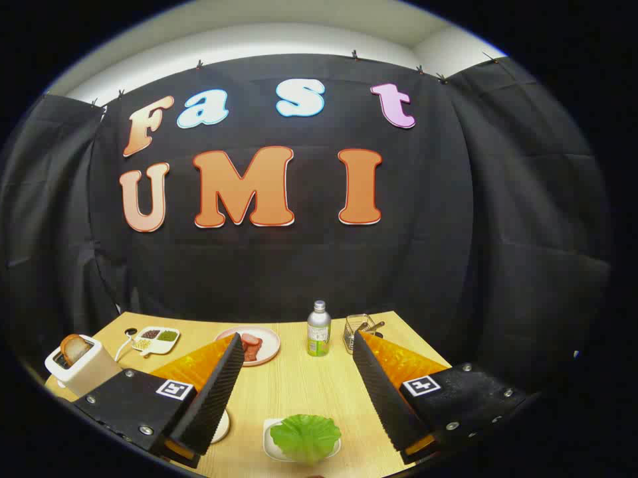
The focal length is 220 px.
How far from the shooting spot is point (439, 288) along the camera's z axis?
2.648 ft

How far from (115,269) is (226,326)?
29.02 inches

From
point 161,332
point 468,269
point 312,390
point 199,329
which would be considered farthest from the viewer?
point 468,269

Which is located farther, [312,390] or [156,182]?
[156,182]

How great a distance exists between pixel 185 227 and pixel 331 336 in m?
0.707

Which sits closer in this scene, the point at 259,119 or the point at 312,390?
the point at 312,390

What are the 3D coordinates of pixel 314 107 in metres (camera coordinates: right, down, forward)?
(-0.002, -0.582, 0.694)

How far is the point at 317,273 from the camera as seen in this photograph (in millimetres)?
786

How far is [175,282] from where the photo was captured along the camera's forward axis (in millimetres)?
768

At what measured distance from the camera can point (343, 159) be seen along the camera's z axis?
28.96 inches

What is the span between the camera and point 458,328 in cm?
79.0

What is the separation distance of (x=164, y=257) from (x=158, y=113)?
0.786 meters

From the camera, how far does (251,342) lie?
1.803 ft

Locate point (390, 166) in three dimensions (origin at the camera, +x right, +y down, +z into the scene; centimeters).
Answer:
(27.6, -31.7, 75.9)

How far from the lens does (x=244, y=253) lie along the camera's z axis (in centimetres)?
75.7

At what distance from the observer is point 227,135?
2.233 ft

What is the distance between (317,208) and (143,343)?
0.808 m
